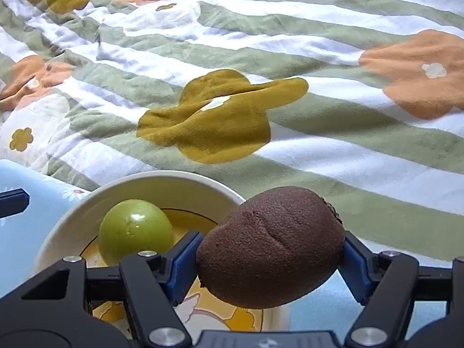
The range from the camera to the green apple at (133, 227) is 0.21 metres.
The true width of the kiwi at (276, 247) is 0.06 metres.
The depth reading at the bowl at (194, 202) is 0.25 metres.
